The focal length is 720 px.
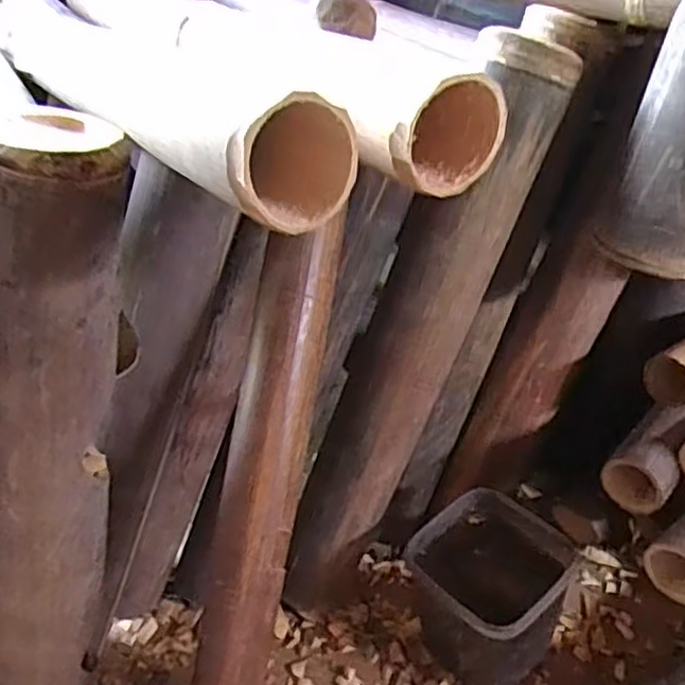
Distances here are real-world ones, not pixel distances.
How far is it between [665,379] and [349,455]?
0.26 meters

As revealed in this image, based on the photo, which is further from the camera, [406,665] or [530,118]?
[406,665]

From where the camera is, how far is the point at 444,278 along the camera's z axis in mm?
535

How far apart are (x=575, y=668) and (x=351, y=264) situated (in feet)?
1.34

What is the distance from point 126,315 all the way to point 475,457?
0.37 metres

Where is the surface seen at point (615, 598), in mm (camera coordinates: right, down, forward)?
(261, 245, 689)

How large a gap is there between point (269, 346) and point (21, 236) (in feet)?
0.55

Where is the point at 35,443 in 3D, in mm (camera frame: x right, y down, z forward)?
(-159, 53, 374)

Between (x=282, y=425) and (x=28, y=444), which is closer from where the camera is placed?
(x=28, y=444)

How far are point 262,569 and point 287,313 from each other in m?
0.16

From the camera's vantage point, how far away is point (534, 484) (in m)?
0.79

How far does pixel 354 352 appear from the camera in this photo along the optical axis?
1.946 feet

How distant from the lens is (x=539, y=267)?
64.2cm

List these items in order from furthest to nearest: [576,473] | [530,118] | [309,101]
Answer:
[576,473] → [530,118] → [309,101]

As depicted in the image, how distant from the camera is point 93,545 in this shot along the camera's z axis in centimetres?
44.1

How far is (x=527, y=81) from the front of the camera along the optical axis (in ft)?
1.58

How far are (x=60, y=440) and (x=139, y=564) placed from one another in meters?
0.29

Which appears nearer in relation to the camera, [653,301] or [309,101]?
[309,101]

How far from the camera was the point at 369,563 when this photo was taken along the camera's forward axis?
71.7 cm

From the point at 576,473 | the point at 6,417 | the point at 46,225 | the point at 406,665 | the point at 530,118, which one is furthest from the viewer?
the point at 576,473

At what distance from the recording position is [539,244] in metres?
0.63

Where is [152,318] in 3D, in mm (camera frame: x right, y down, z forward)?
(-126, -16, 476)

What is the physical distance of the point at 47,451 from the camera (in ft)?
1.24
